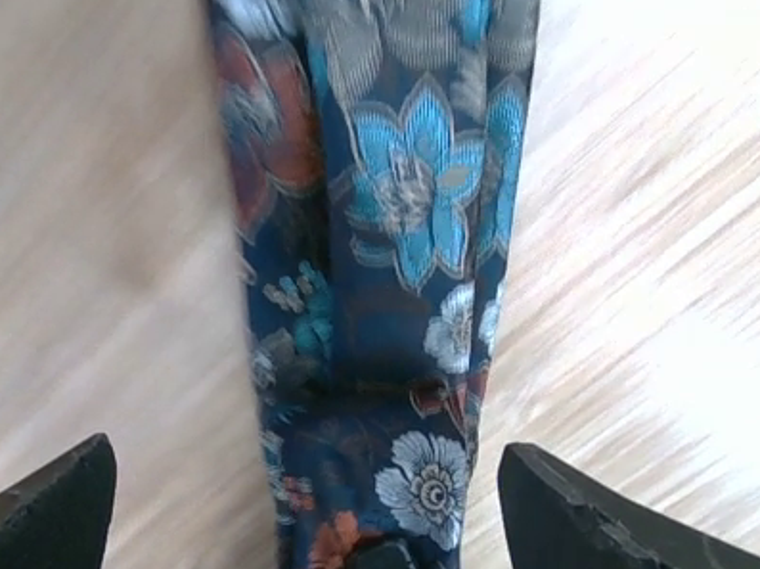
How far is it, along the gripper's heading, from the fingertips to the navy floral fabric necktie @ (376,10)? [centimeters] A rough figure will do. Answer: Around 4 centimeters
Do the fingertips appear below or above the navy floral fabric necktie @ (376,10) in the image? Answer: Below
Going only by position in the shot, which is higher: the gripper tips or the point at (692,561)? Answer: The gripper tips
